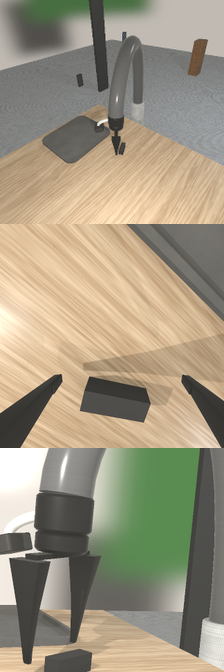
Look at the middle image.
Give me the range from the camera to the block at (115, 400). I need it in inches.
5.2 in
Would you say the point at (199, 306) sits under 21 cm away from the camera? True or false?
true
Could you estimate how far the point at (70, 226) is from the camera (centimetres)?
11.9 cm
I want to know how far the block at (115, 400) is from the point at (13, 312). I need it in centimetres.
11.9 cm
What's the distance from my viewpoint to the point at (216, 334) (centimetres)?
13.6 cm
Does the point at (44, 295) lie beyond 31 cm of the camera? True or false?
false
